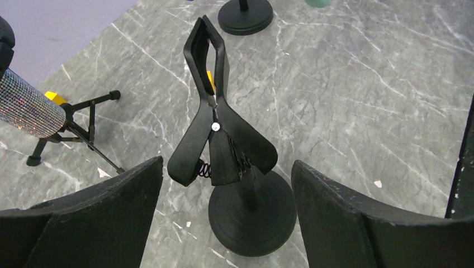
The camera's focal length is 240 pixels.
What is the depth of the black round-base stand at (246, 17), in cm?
49.3
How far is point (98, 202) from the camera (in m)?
0.082
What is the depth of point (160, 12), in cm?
56.7
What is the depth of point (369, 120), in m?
0.346
